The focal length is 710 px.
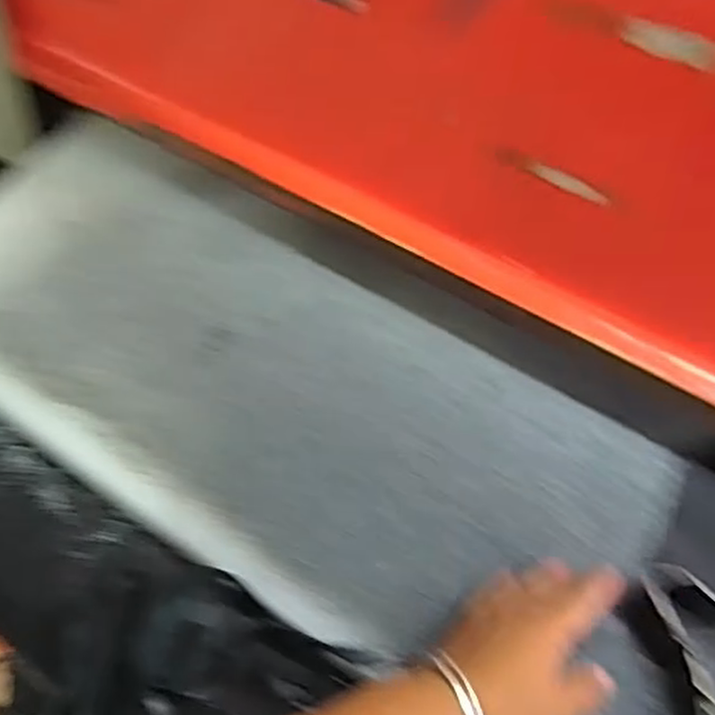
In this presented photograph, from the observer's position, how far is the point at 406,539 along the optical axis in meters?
0.519

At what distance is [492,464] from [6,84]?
0.579 m

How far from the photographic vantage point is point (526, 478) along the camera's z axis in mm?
575

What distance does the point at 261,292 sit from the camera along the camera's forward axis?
0.630 meters

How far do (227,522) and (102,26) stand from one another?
45.9 cm

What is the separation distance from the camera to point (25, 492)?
534 mm

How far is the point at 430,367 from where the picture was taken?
616 millimetres

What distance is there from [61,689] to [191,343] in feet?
0.978

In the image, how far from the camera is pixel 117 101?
0.692 metres

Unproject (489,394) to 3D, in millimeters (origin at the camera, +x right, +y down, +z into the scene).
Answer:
(100, 36, 611)

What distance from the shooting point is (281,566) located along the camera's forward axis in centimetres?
50.0

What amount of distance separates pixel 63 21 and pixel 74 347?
303mm

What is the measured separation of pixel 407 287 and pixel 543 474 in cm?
19.5

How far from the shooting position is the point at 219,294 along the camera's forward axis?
0.624 metres

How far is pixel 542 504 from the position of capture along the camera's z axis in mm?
562

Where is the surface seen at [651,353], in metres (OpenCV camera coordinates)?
(0.197, 0.005, 0.559)

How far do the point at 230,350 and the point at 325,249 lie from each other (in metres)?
0.131

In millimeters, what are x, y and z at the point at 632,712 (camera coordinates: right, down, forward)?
(173, 231, 470)
